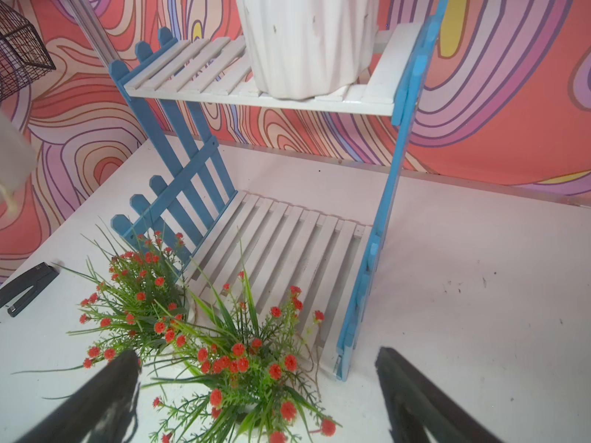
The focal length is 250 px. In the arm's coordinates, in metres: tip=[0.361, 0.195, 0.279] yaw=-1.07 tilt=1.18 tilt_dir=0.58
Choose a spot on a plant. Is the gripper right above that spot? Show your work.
Plant: at (240, 356)
Going straight down, the gripper lands at: (290, 399)
Gap right in the image ≈ -0.037 m
Gap up in the image ≈ 0.027 m
Image right, in the arm's axes = (cos(yaw), sin(yaw)) = (cos(-1.07), sin(-1.07)) = (0.480, -0.877)
Image up, in the arm's axes = (-sin(yaw), cos(yaw)) = (0.877, 0.480)
Move = gap right × image right + gap up × image up = -0.037 × (0.480, -0.877) + 0.027 × (0.877, 0.480) = (0.006, 0.045) m
Target = tip + move = (0.361, 0.195) + (0.006, 0.045) = (0.367, 0.240) m
Distance to move = √(0.006² + 0.045²) = 0.045 m
Lined up (within 0.02 m)? 0.045 ≥ 0.02, so no
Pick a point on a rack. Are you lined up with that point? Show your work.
Rack: at (309, 250)
Going straight down, the gripper lands at: (290, 399)
Gap right in the image ≈ 0.029 m
Gap up in the image ≈ 0.217 m
Image right, in the arm's axes = (cos(yaw), sin(yaw)) = (cos(-1.07), sin(-1.07)) = (0.480, -0.877)
Image up, in the arm's axes = (-sin(yaw), cos(yaw)) = (0.877, 0.480)
Move = gap right × image right + gap up × image up = 0.029 × (0.480, -0.877) + 0.217 × (0.877, 0.480) = (0.204, 0.079) m
Target = tip + move = (0.361, 0.195) + (0.204, 0.079) = (0.565, 0.274) m
Distance to move = √(0.204² + 0.079²) = 0.219 m
Lined up (within 0.02 m)? 0.219 ≥ 0.02, so no
